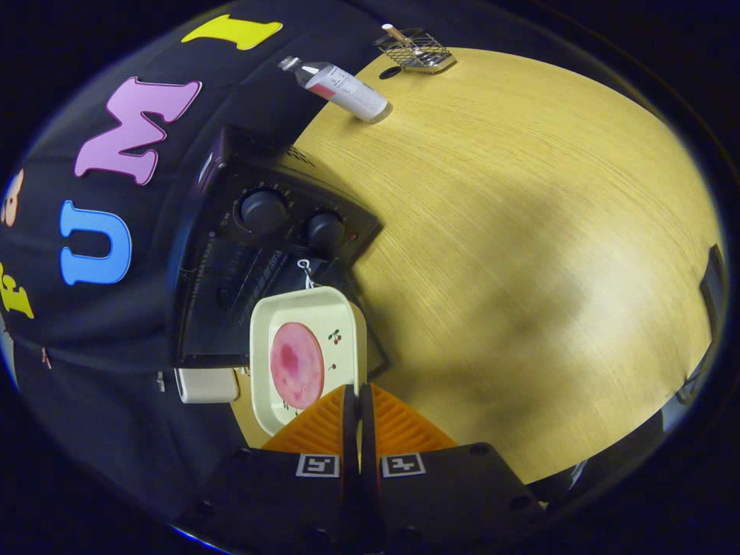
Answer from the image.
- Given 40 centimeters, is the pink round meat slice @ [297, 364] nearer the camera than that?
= Yep
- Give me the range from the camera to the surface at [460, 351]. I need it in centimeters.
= 20.8
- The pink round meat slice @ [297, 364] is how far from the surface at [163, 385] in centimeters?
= 82.6
